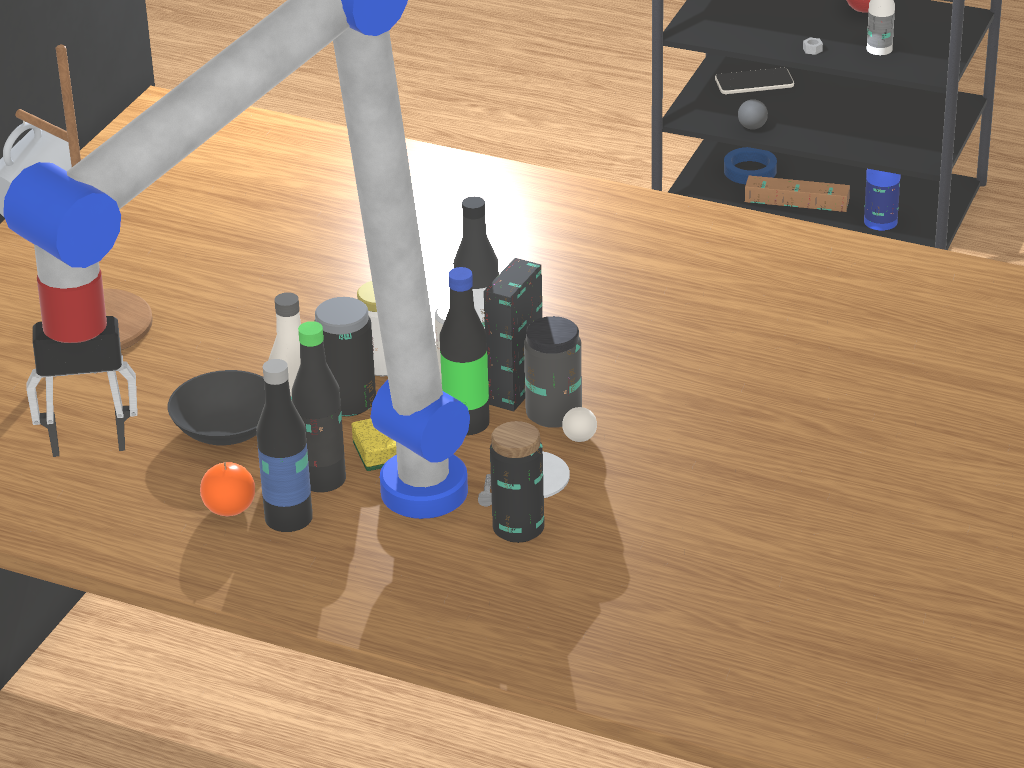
Q1. Is the box located at x=509, y=328 less than 20 ft away from where the picture was taken?
[A] No
[B] Yes
A1. B

Q2. Let me know the depth of the bottle located at x=465, y=351.
[A] 6.7 ft
[B] 11.7 ft
A2. B

Q3. How much farther than the jar located at x=517, y=482 is pixel x=129, y=207 from the camera?
[A] 7.0 ft
[B] 12.0 ft
[C] 2.4 ft
[D] 4.1 ft
A3. C

Q4. Taking depth into account, what's the distance between the bottle located at x=465, y=351 and pixel x=323, y=465?
[A] 1.4 ft
[B] 0.8 ft
A4. B

